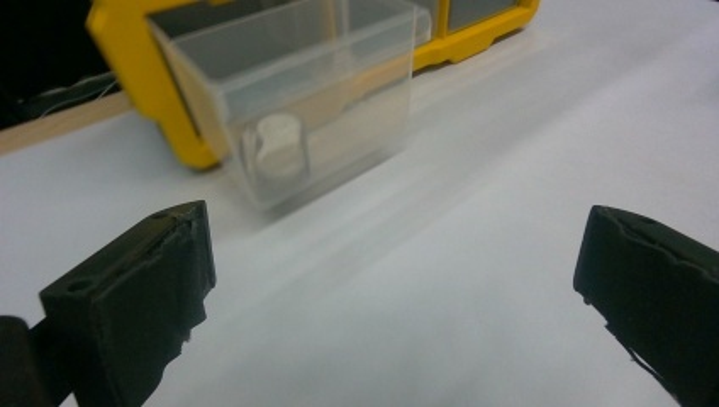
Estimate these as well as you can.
Let me know the depth of the small white cylinder at pixel (280, 146). Round it.

19 cm

which is deeper point (99, 160) or point (468, 55)

point (468, 55)

Please compare point (641, 170) and point (368, 89) and say which is nearer to the camera.

point (368, 89)

Depth reading at point (652, 280)? Round it.

7 cm

